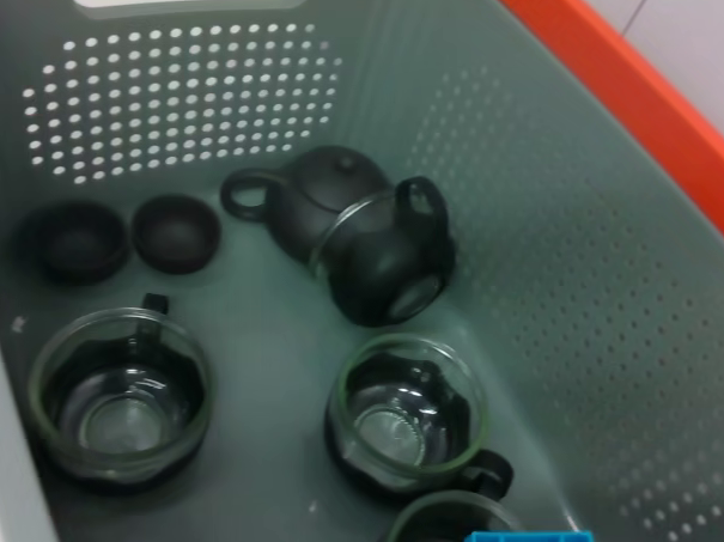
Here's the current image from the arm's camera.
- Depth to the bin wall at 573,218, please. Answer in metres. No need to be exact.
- Around 0.33 metres.
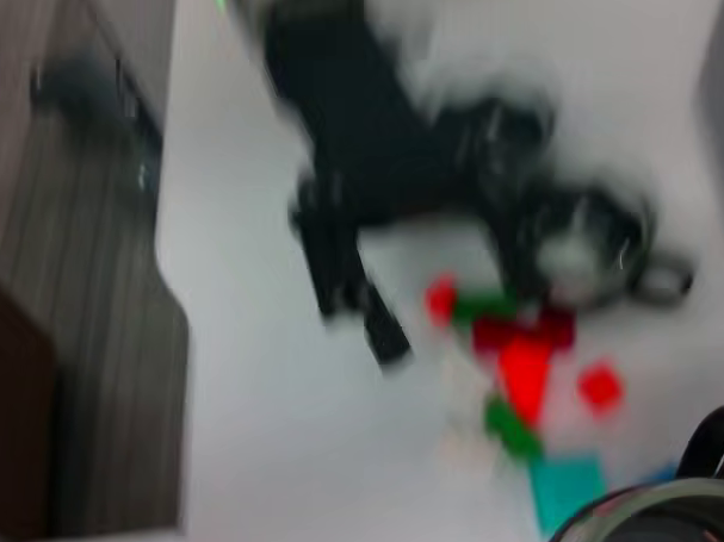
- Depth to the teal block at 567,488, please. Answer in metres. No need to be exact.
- Around 0.32 metres.
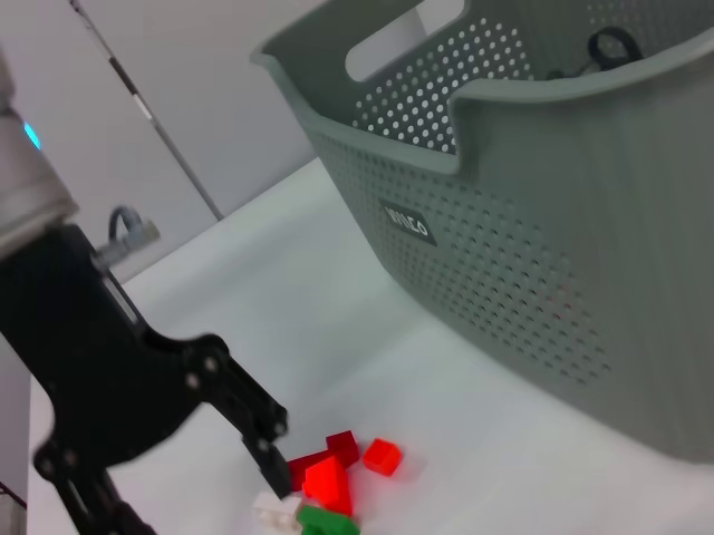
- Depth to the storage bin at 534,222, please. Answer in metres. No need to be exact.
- Around 0.25 metres.
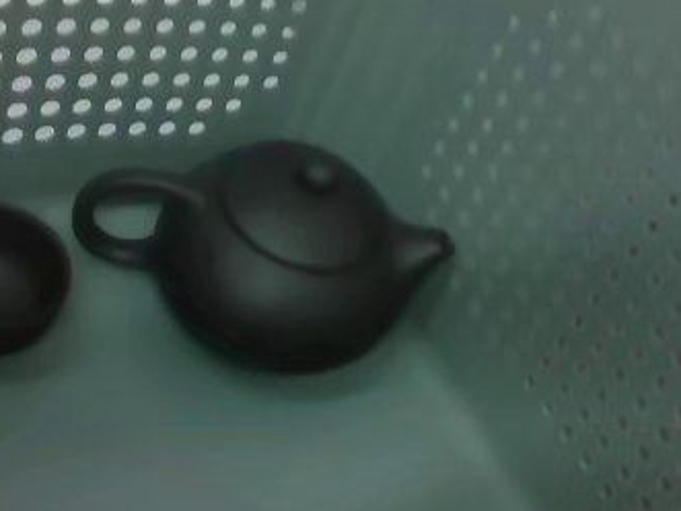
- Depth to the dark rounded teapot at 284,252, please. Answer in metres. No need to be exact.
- Around 0.36 metres.
